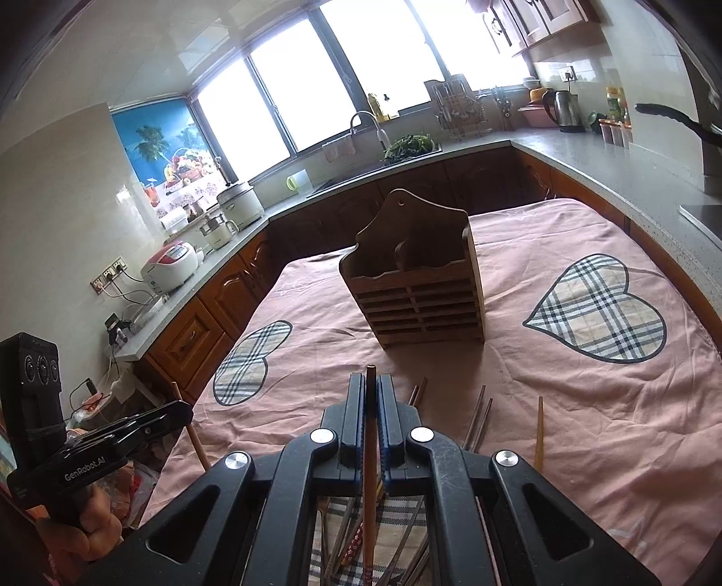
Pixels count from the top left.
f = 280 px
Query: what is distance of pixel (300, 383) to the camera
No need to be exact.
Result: 15 in
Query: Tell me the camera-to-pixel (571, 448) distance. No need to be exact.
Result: 7 in
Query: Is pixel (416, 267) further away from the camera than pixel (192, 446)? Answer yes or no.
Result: no
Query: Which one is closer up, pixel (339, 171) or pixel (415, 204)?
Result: pixel (415, 204)
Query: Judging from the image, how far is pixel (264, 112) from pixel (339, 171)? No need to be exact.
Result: 36 in
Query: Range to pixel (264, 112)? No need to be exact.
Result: 69 in
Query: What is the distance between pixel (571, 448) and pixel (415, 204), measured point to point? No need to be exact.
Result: 12 in
